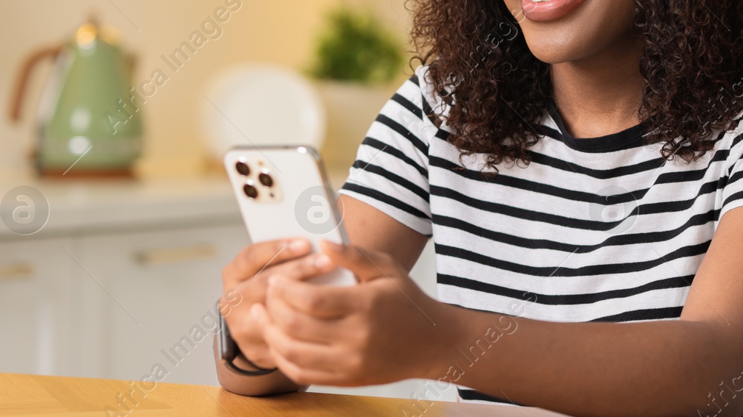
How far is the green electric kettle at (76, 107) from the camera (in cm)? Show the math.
Edges: (90, 18), (90, 176)
True size ≈ 31.1 cm
Size in pixels = 176 − 18 = 158 px
Focal length ≈ 1190 px
Distance = focal length × true size / size in pixels = 1190 × 31.1 / 158 = 234.2 cm
